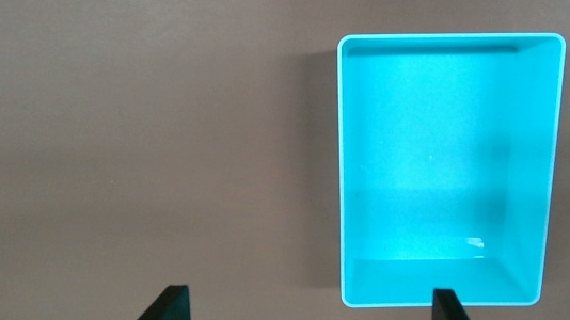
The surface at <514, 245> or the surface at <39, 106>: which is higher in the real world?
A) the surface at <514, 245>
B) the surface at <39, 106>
A)
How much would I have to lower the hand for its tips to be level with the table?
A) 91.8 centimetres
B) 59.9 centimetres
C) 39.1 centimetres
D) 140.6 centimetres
C)
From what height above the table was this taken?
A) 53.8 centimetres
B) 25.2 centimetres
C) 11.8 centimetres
A)
